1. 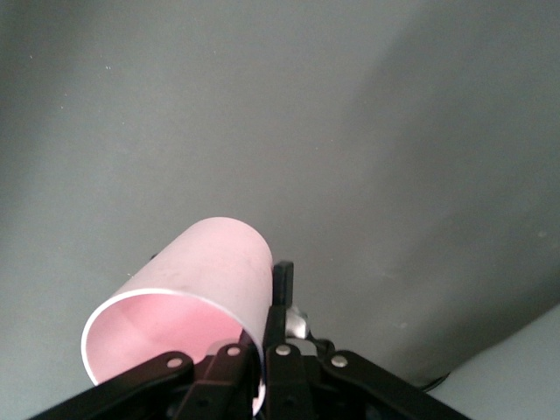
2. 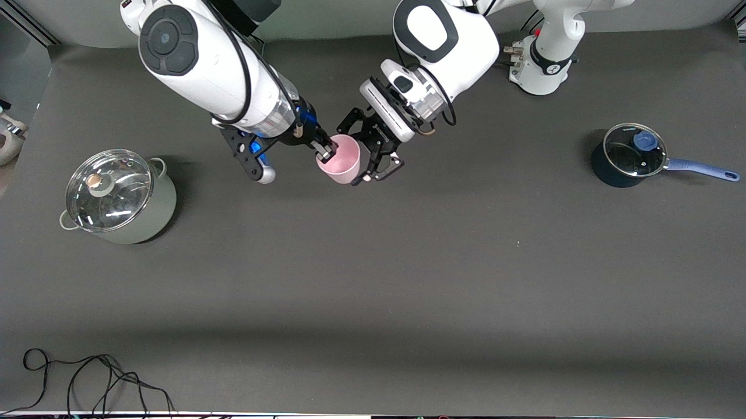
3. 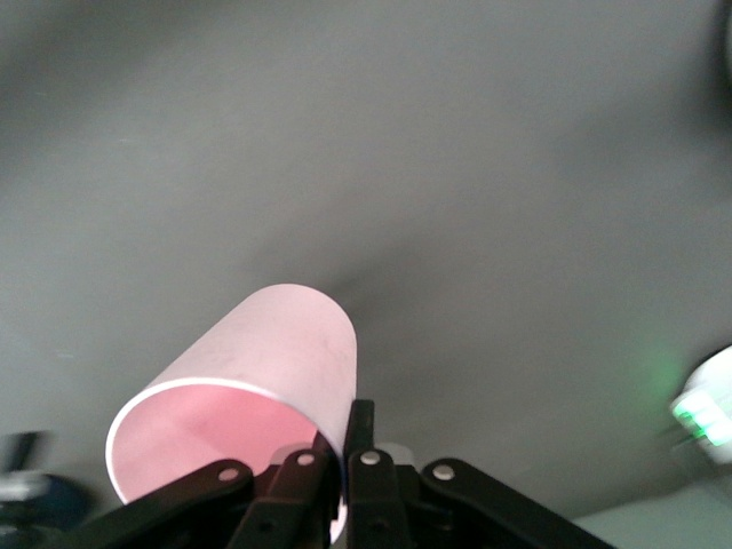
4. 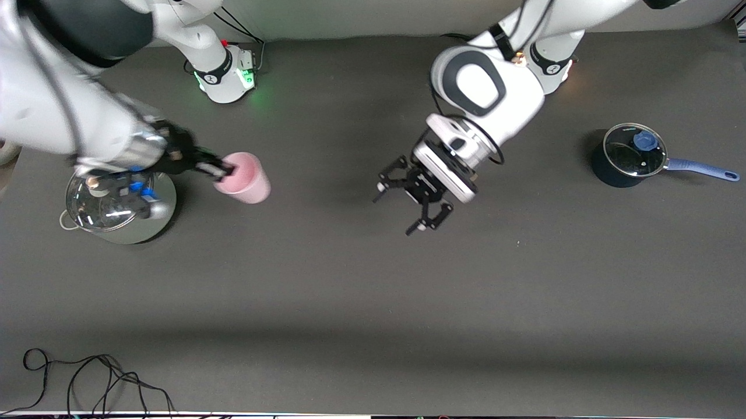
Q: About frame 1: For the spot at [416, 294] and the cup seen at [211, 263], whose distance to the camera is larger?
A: The spot at [416, 294]
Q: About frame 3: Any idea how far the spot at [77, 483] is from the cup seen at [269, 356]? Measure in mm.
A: Approx. 953mm
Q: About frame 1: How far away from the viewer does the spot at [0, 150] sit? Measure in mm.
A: Approx. 546mm
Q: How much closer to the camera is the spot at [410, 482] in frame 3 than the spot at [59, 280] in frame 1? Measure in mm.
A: 554mm
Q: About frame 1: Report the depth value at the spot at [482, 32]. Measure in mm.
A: Approx. 466mm
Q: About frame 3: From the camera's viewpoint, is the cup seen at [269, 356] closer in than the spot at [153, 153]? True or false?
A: True
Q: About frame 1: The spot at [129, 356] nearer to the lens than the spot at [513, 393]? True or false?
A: True
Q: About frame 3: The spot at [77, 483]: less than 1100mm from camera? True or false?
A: True
